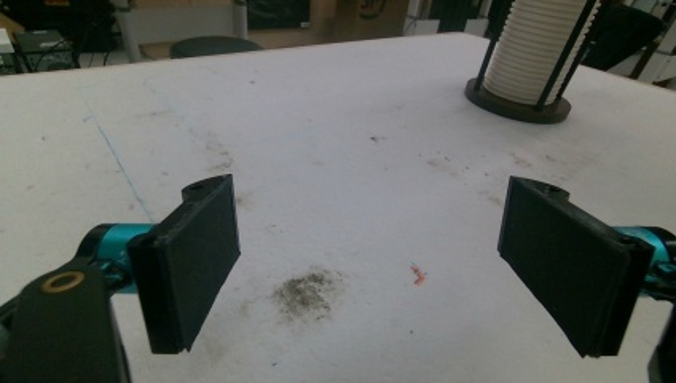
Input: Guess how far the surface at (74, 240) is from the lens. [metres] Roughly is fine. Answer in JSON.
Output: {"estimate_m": 0.16}
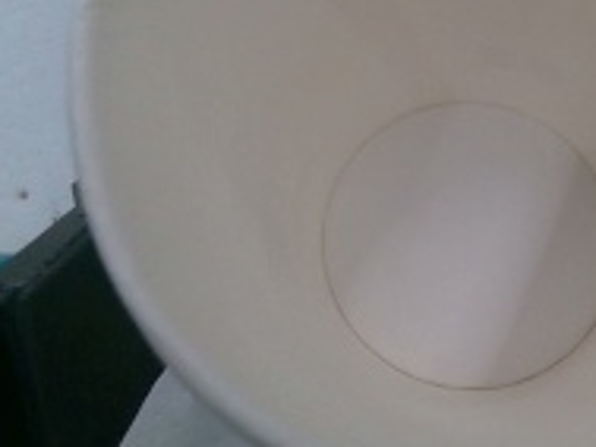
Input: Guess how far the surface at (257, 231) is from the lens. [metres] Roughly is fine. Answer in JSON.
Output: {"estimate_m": 0.09}
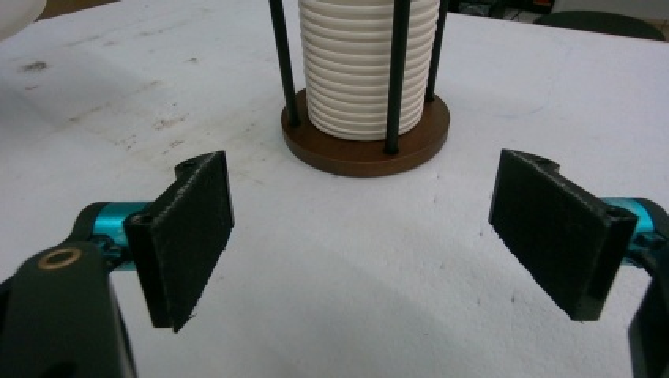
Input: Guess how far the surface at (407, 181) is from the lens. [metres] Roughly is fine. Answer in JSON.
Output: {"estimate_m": 0.19}
